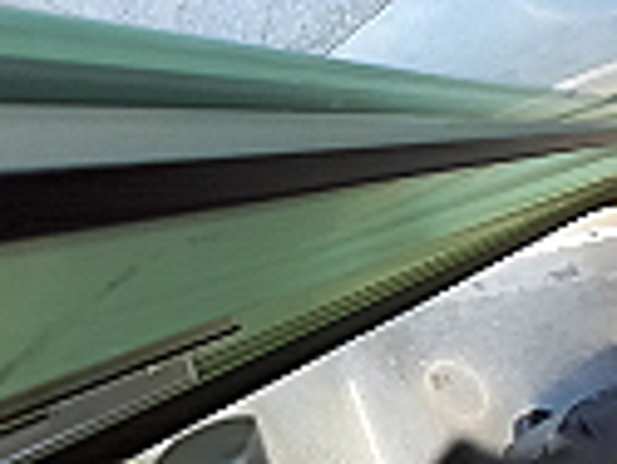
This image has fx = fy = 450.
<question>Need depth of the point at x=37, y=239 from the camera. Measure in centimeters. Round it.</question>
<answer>13</answer>
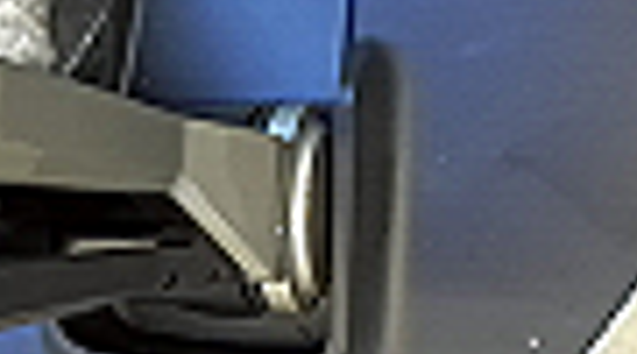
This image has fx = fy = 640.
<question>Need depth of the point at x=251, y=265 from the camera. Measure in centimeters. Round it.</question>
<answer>30</answer>
